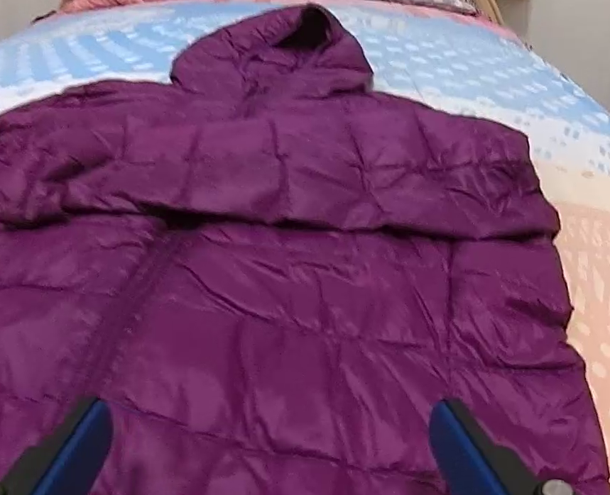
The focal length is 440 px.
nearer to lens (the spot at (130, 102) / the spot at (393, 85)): spot at (130, 102)
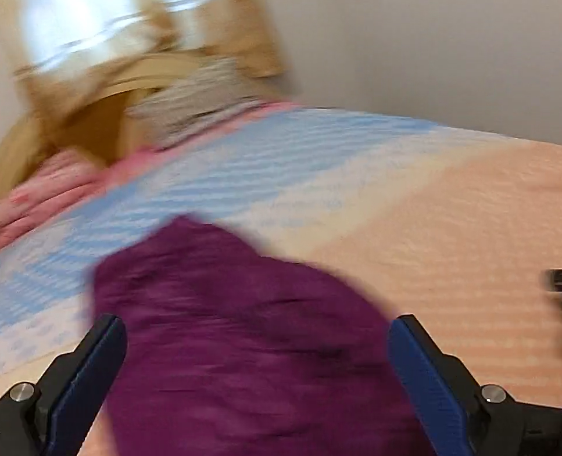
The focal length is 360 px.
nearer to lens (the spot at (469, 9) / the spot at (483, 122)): spot at (469, 9)
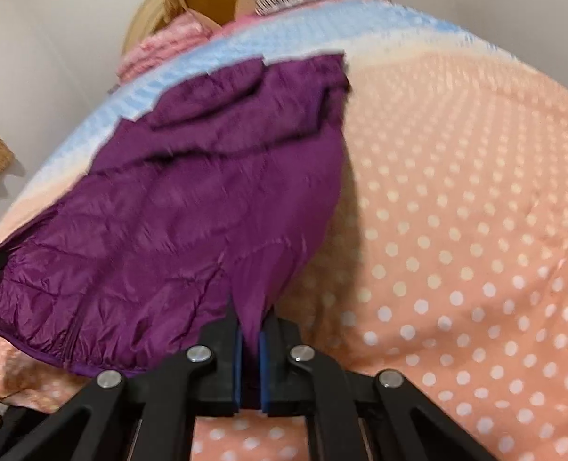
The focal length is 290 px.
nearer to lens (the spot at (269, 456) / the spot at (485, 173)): spot at (269, 456)
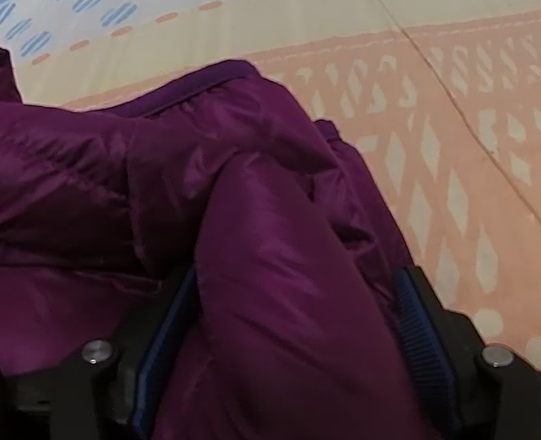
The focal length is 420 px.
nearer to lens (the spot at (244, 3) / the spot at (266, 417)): spot at (266, 417)
